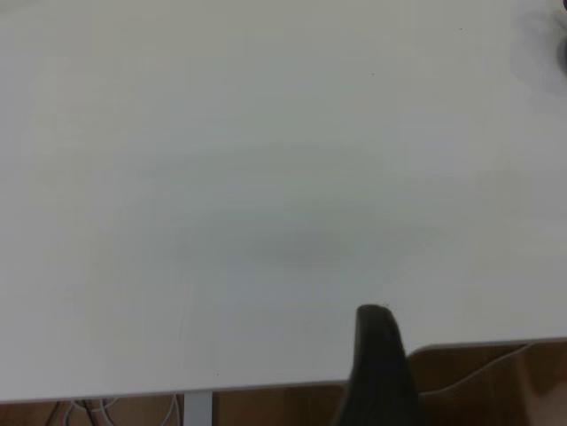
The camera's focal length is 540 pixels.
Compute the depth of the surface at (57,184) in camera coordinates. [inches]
19.8
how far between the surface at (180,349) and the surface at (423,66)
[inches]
14.1
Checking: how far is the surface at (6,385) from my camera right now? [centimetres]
42.8
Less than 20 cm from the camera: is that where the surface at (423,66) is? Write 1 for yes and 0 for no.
0
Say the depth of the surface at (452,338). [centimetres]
43.4
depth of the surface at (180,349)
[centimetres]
43.7
